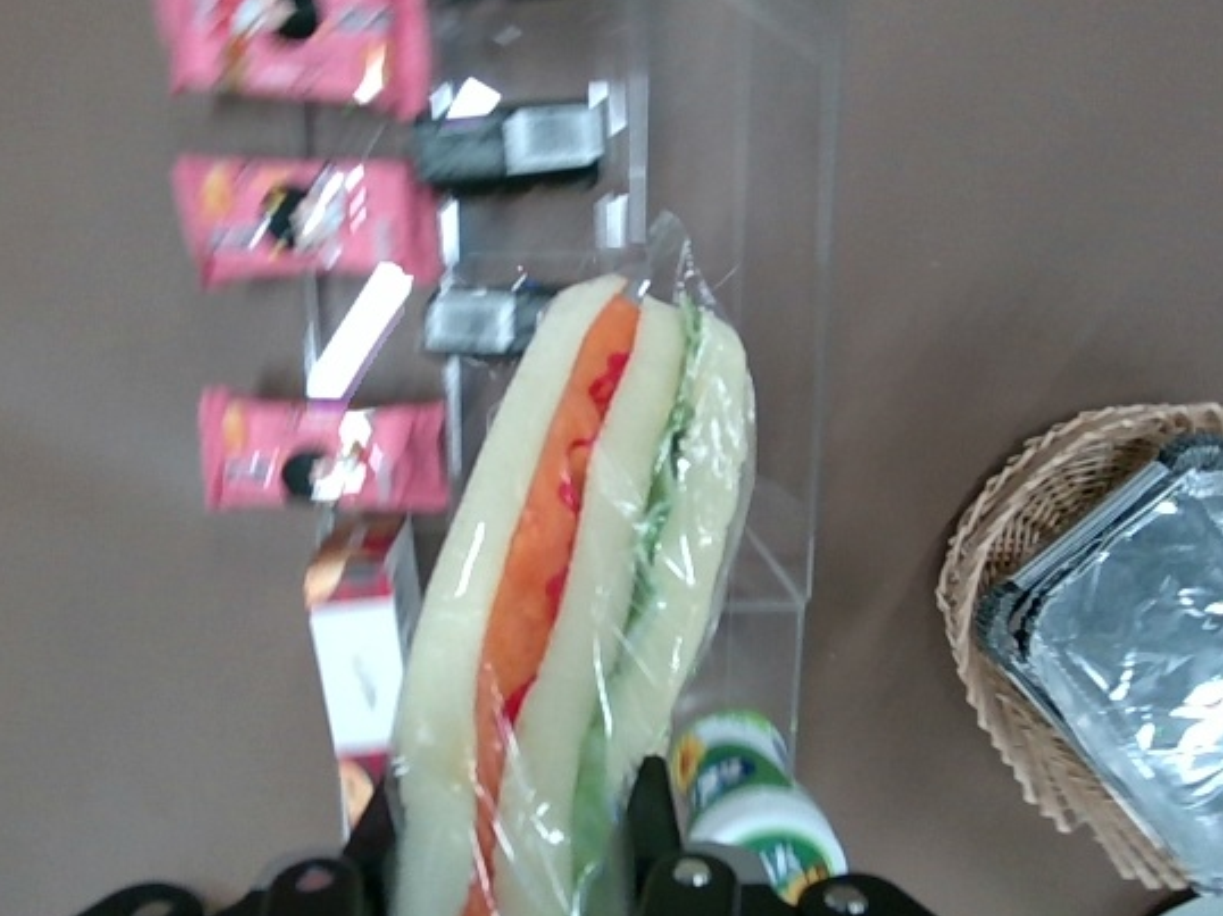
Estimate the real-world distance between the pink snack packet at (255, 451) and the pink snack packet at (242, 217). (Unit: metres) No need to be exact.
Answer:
0.11
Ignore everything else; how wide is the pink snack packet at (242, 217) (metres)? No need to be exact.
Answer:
0.05
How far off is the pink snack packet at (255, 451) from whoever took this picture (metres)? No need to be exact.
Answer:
0.43
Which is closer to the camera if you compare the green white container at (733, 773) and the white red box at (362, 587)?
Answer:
green white container
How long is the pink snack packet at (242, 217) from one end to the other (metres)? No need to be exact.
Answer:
0.12
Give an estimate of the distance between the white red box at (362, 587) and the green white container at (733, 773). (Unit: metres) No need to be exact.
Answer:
0.18
